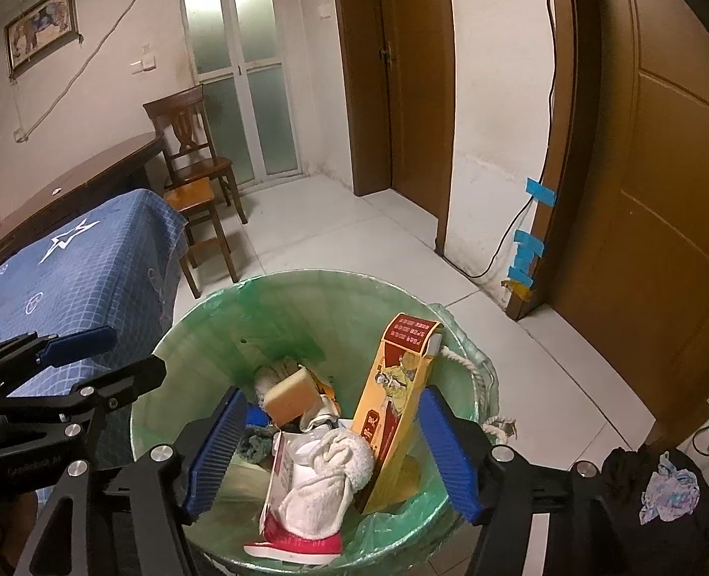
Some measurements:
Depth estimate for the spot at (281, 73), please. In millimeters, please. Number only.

1932

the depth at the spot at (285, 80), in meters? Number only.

1.970

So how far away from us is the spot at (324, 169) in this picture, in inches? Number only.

97.3

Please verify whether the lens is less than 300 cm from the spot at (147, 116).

yes

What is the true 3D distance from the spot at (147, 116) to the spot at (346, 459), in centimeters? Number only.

235.5

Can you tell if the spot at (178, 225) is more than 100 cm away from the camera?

no

